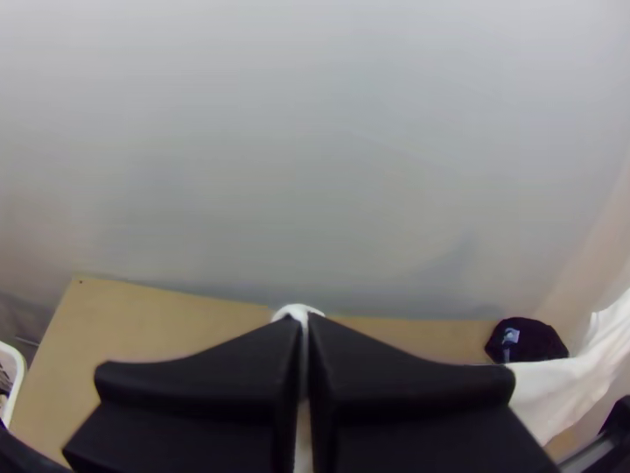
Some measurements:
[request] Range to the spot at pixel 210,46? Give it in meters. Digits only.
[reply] 0.340
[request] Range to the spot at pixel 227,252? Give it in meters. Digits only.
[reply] 0.536
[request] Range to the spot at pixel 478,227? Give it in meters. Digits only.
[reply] 0.614
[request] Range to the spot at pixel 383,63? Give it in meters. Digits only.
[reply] 0.396
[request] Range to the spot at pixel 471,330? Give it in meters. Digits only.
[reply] 0.711
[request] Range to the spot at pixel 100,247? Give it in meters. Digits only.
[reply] 0.471
